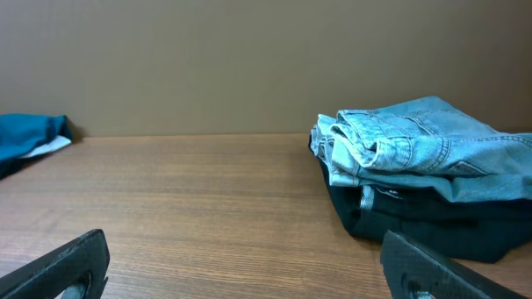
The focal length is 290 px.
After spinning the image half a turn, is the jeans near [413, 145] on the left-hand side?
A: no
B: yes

B: yes

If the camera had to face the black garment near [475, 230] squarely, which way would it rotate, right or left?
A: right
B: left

A: right

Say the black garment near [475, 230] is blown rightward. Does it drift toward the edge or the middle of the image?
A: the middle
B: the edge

B: the edge

